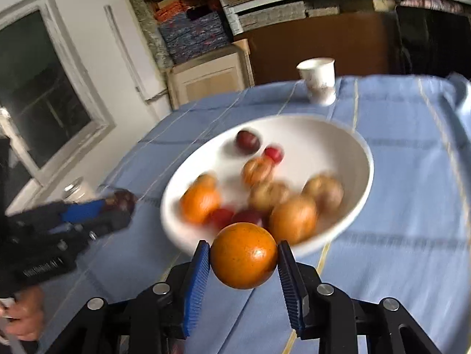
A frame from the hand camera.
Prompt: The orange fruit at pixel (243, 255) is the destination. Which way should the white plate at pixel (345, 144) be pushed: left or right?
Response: left

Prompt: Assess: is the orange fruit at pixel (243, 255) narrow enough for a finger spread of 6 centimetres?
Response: yes

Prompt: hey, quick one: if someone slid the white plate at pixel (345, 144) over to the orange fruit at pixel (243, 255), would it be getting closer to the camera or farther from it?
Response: closer

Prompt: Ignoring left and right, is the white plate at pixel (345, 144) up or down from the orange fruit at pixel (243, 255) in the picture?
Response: up

